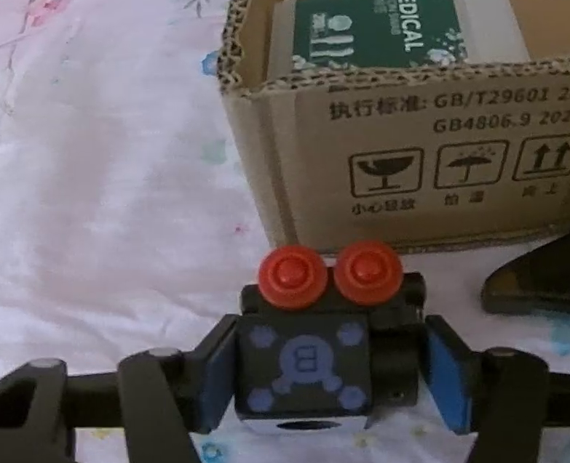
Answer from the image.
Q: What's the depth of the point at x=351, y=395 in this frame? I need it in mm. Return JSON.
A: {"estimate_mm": 125}
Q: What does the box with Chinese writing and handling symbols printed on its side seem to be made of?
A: Corrugated cardboard
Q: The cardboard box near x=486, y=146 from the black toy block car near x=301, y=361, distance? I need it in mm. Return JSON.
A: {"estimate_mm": 73}
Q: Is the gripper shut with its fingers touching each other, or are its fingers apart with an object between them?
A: Apart, around an object
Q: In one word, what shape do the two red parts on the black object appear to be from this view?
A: Round
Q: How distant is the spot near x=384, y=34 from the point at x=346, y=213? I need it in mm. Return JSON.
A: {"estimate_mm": 57}
